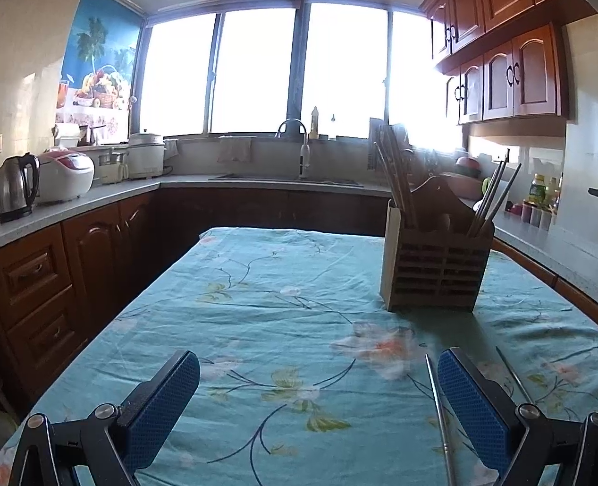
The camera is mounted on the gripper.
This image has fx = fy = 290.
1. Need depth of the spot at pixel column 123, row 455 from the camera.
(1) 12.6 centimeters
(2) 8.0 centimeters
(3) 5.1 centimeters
3
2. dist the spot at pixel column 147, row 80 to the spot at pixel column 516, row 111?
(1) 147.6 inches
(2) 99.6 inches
2
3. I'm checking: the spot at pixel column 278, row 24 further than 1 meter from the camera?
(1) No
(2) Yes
2
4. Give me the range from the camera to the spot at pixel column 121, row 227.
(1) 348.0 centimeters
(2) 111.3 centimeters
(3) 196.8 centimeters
2
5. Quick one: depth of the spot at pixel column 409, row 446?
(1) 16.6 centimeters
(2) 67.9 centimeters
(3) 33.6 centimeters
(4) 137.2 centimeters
1
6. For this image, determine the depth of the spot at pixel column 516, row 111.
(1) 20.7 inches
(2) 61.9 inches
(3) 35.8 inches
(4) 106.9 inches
3
